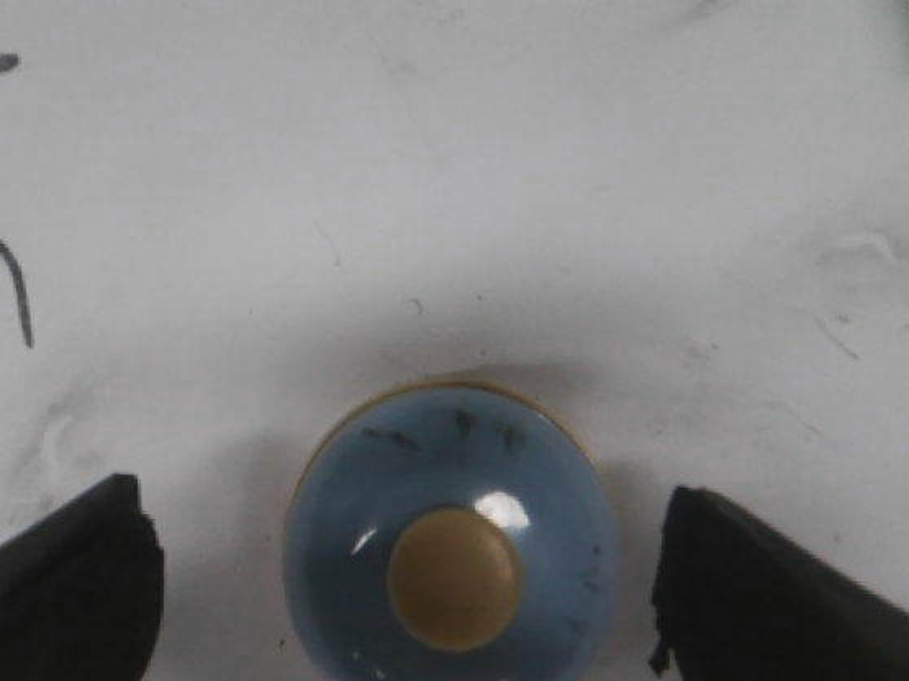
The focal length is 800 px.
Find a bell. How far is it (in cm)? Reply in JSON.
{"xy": [449, 573], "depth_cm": 12.2}
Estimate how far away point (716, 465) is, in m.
0.17
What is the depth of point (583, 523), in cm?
13.3
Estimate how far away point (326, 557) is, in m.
0.13
